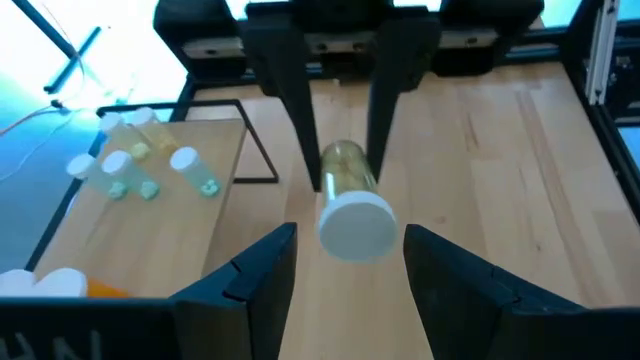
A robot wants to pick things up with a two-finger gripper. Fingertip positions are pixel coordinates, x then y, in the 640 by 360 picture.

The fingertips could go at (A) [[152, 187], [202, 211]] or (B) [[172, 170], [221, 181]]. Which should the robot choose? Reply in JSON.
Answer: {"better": "B", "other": "misses"}

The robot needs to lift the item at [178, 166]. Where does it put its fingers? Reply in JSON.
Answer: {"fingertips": [[178, 188], [215, 160]]}

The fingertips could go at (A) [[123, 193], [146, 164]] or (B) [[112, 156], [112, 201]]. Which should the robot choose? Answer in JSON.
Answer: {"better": "A", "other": "slips"}

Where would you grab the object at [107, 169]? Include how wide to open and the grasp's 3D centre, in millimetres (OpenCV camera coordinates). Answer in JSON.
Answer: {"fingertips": [[114, 193], [150, 160]], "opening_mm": 50, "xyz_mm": [-207, -7, 351]}

